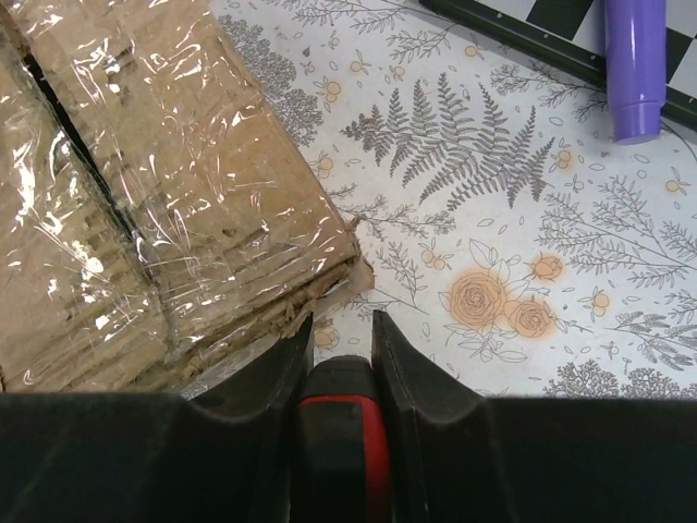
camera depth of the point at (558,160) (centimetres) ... 31
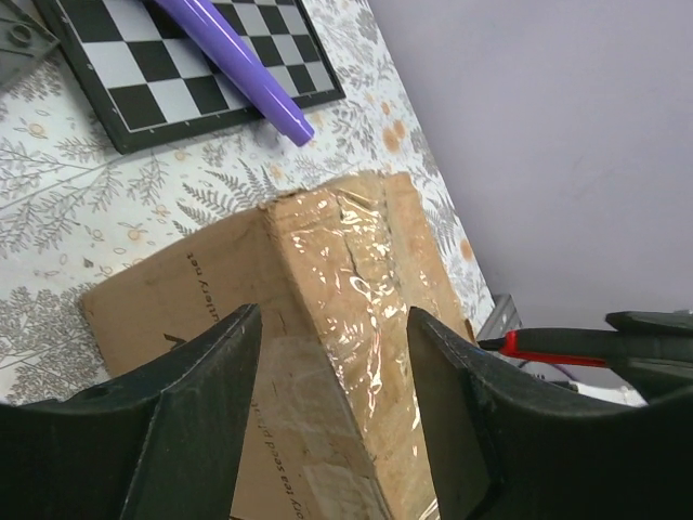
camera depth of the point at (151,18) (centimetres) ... 36
